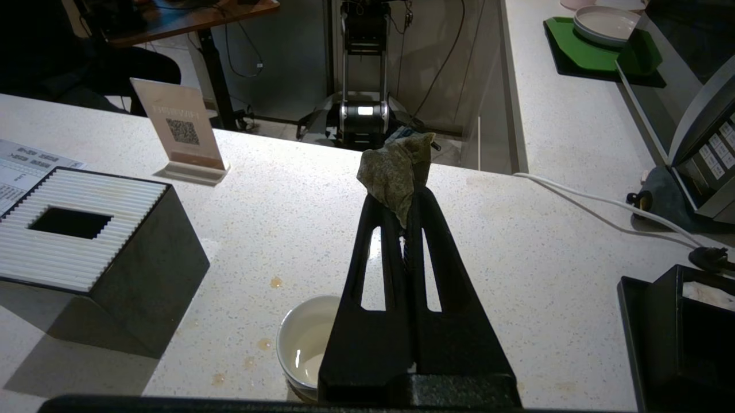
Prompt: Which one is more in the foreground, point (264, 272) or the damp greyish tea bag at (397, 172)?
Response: damp greyish tea bag at (397, 172)

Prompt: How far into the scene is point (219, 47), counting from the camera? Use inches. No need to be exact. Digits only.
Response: 59

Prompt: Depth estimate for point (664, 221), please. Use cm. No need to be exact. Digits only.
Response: 51

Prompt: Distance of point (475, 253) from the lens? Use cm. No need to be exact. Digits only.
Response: 51

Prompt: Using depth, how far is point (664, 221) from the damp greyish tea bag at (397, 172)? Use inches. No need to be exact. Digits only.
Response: 22

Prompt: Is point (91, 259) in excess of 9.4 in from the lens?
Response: Yes

